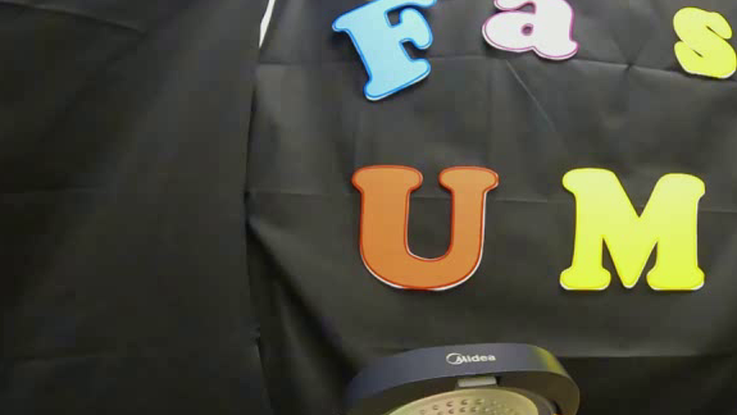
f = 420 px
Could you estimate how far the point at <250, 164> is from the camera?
980 millimetres.
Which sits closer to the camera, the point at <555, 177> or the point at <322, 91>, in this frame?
The point at <555, 177>.
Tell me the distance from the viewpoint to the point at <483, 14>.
866 millimetres.
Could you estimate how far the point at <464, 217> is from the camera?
853 millimetres.
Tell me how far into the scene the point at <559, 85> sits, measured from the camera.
806 millimetres.
